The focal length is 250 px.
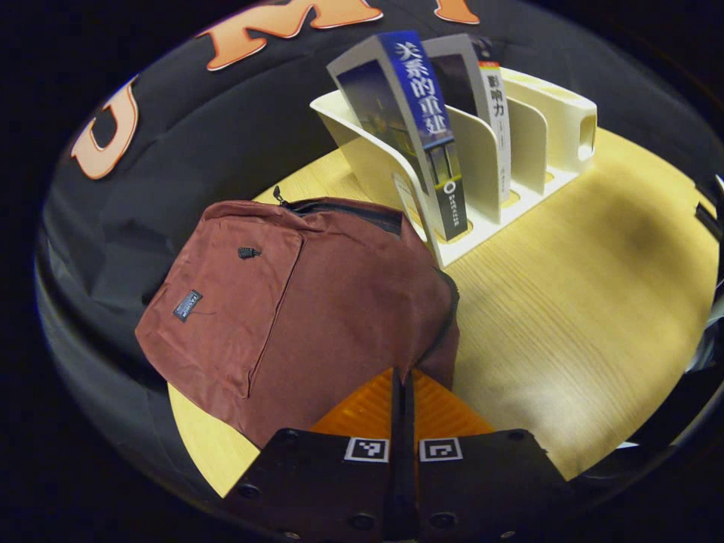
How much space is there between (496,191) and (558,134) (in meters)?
0.177

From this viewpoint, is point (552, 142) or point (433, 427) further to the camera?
point (552, 142)

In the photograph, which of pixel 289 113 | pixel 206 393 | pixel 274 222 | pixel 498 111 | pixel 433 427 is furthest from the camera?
pixel 289 113

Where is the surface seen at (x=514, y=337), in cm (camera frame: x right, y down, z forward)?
(12.6, 6.3, 16.4)

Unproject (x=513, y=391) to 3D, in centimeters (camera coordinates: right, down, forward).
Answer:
(11.6, 10.8, 14.0)

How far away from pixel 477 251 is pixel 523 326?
9.9 centimetres

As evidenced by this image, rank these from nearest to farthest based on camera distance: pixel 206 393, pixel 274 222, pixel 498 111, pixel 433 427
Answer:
pixel 433 427, pixel 498 111, pixel 206 393, pixel 274 222

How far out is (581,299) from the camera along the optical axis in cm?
15.1

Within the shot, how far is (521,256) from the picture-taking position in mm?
201

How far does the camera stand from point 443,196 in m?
0.192

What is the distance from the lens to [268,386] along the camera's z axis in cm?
18.7

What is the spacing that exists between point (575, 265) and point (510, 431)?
0.210m

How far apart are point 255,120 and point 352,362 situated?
0.544 meters

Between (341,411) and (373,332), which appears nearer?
(341,411)

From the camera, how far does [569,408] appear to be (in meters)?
0.107

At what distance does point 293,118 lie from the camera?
0.423 meters

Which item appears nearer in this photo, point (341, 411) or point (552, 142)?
point (341, 411)

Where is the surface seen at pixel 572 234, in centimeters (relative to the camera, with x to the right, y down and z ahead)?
(22.9, -4.9, 18.7)

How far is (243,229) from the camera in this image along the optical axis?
12.07 inches

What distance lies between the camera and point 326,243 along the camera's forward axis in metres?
0.248

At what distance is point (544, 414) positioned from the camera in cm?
11.6

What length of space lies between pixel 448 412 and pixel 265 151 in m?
0.605

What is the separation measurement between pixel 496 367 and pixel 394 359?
0.280ft
